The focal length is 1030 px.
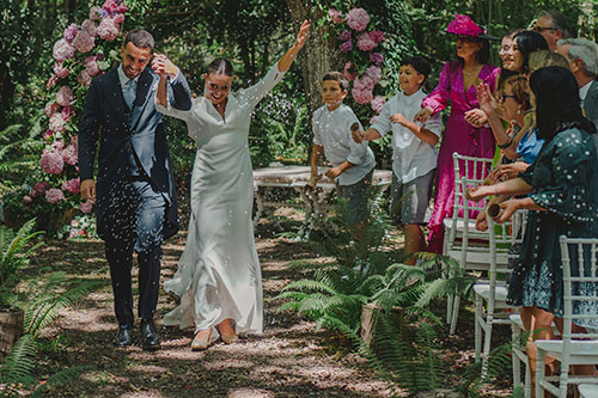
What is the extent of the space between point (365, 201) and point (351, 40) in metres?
2.39

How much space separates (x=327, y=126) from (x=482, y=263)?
2.25 meters

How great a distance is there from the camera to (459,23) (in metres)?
7.92

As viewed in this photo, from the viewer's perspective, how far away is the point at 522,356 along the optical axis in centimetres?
606

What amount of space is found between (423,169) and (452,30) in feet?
4.48

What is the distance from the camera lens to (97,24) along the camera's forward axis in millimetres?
10702

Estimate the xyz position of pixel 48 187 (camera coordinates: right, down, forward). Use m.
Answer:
(-2.78, -0.13, 11.33)

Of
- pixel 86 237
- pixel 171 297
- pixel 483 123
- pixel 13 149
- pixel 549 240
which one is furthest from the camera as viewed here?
pixel 13 149

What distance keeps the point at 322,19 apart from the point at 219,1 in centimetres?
132

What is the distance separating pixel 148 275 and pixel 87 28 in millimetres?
4305

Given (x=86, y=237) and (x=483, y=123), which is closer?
(x=483, y=123)

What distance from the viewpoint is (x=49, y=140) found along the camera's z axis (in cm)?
1122

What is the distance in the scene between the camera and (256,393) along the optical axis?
654cm

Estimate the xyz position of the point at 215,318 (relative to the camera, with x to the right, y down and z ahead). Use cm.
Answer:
(-60, 85, 743)

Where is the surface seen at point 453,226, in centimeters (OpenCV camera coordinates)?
(114, 20, 785)

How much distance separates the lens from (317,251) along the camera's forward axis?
1041cm

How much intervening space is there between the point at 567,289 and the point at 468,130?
10.8 feet

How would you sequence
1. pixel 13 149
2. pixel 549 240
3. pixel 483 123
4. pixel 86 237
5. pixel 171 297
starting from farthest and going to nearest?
1. pixel 13 149
2. pixel 86 237
3. pixel 171 297
4. pixel 483 123
5. pixel 549 240

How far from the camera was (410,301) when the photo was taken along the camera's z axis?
24.5 ft

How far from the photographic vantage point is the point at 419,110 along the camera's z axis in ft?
27.1

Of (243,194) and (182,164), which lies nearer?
(243,194)

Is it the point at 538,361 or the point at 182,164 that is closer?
the point at 538,361

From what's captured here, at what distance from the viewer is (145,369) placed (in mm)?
6899
